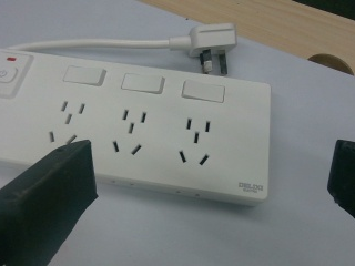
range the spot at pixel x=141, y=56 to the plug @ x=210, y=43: 66 mm.
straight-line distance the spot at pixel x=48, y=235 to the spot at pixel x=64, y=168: 19 mm.
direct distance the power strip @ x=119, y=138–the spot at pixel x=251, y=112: 90 mm.
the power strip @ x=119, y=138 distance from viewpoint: 160 mm.
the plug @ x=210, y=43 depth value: 179 mm.
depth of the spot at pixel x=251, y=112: 163 mm.
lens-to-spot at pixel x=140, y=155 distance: 155 mm.
